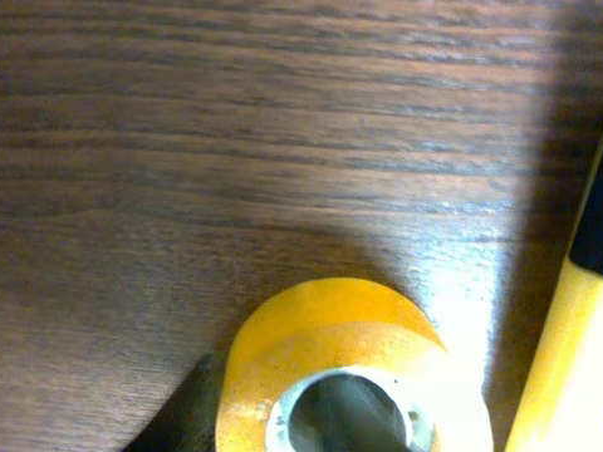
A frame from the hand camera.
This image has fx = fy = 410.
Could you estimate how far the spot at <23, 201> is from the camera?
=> 84 millimetres
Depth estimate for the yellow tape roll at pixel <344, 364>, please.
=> 74 millimetres
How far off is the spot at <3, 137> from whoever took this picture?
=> 80 millimetres
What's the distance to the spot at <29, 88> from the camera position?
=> 78 millimetres
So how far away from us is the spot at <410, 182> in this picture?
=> 87 millimetres
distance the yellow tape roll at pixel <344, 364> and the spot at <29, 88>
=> 82 millimetres
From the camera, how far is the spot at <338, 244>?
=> 90 millimetres
